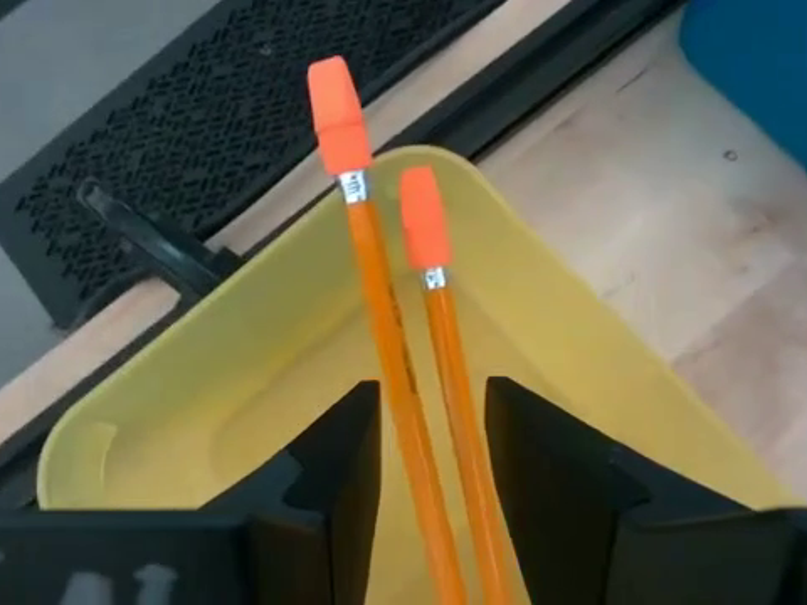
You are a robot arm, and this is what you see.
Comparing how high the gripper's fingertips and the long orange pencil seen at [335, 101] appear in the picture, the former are lower.
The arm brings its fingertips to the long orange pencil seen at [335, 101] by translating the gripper 2 cm to the left, 6 cm up and 2 cm forward.
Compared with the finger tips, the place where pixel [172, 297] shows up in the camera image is higher.
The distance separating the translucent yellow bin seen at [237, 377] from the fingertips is 8 cm.
